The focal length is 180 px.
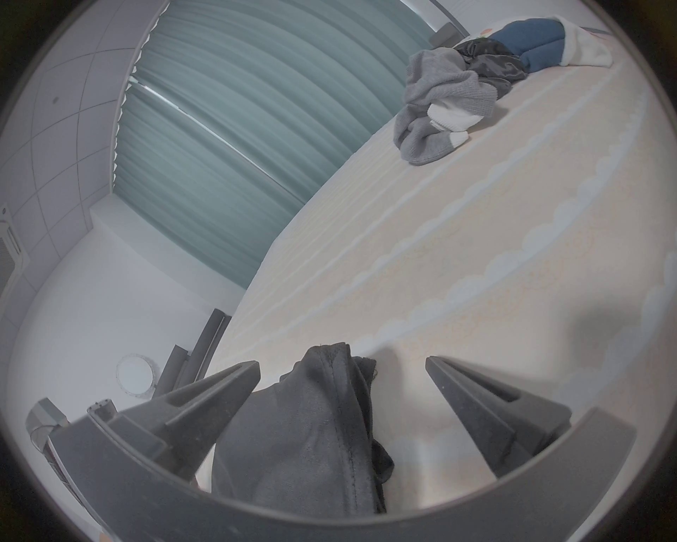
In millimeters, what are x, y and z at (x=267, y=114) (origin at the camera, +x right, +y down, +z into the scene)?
(-530, -1171, 1048)

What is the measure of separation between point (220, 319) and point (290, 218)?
1.568 m

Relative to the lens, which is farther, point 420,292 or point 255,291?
point 255,291

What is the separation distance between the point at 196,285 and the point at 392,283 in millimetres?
2594

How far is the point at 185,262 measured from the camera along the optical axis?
1963 mm

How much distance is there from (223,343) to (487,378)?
95.0cm

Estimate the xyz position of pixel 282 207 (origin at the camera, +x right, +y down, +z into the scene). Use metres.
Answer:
(-0.508, -0.589, 1.588)

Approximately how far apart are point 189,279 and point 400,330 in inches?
103.97

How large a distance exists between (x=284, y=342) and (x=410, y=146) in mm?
349

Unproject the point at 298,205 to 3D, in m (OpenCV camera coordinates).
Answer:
(-0.354, -0.594, 1.566)

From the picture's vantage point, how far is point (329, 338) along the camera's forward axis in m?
0.179

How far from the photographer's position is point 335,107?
101.7 cm

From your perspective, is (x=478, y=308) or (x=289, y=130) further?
(x=289, y=130)

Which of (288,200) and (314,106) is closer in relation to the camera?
(314,106)

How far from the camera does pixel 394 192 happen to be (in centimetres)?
24.8

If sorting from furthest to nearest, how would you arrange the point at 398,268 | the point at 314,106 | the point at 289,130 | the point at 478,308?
1. the point at 289,130
2. the point at 314,106
3. the point at 398,268
4. the point at 478,308

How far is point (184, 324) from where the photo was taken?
1.853 metres

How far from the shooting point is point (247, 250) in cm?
197.1

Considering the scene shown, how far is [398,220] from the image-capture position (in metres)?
0.201

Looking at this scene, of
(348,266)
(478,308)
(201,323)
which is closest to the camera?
(478,308)

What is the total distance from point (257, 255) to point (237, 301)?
2.597 feet

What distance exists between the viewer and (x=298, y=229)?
73.8 centimetres

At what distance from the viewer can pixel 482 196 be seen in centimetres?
12.0
